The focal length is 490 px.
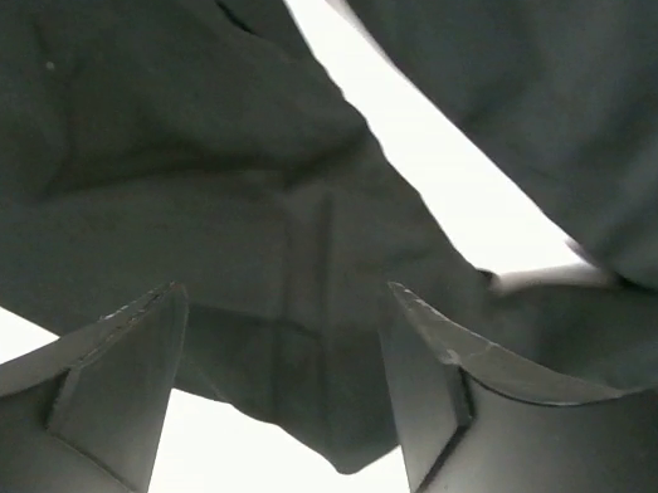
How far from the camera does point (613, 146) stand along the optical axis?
233 millimetres

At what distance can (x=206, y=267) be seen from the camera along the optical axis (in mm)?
230

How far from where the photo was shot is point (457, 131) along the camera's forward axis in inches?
9.14

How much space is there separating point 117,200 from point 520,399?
192 millimetres

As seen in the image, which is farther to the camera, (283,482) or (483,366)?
(283,482)

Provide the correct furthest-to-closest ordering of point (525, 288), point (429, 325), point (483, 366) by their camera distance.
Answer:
1. point (525, 288)
2. point (429, 325)
3. point (483, 366)

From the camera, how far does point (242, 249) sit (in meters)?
0.231

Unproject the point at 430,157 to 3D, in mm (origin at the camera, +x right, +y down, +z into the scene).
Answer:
(48, -42, 235)

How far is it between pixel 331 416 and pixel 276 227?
105mm

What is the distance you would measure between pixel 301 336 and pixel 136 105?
0.133 m

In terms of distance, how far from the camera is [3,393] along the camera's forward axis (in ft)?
0.211

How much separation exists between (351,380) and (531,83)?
165mm

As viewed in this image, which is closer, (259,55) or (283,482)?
(259,55)

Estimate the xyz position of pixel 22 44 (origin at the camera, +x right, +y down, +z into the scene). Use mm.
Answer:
(-117, -77, 180)

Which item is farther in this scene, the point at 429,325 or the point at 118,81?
the point at 118,81

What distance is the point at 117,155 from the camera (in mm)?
203

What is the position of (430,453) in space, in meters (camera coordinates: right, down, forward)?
(0.020, 0.041, 0.099)

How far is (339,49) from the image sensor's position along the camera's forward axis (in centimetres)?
20.6

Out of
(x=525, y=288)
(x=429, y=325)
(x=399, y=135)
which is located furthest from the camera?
(x=525, y=288)

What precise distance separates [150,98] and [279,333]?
0.415 ft

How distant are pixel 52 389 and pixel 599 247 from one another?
0.843ft

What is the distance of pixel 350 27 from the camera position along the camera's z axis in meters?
0.203

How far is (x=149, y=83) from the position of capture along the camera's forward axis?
0.194 m
